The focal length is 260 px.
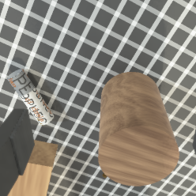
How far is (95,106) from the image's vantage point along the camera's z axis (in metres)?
0.234

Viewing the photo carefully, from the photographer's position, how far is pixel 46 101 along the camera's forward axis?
23.4 centimetres

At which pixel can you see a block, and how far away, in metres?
(28, 190), 0.252 metres

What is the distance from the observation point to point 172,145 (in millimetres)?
160

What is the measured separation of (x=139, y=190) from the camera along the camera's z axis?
0.954ft

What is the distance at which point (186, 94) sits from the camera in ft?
0.737

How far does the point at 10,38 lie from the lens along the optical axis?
0.670ft

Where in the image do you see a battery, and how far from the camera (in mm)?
[30, 96], 215 mm

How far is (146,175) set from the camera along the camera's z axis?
0.572ft

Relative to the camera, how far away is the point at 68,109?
237 mm

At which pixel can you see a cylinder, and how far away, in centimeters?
(135, 132), 15.6 centimeters

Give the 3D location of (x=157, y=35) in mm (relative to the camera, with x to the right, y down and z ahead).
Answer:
(46, -48, 198)
